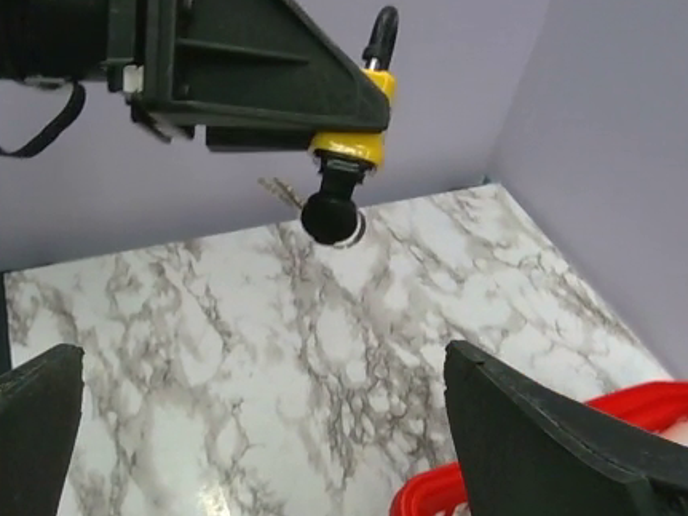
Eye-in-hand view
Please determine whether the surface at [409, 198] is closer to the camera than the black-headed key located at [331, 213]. no
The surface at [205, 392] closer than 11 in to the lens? no
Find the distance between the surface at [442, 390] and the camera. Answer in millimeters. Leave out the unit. 694
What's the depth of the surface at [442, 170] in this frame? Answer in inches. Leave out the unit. 38.0
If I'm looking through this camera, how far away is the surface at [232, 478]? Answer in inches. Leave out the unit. 23.0
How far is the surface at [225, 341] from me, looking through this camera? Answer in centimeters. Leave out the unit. 69.4
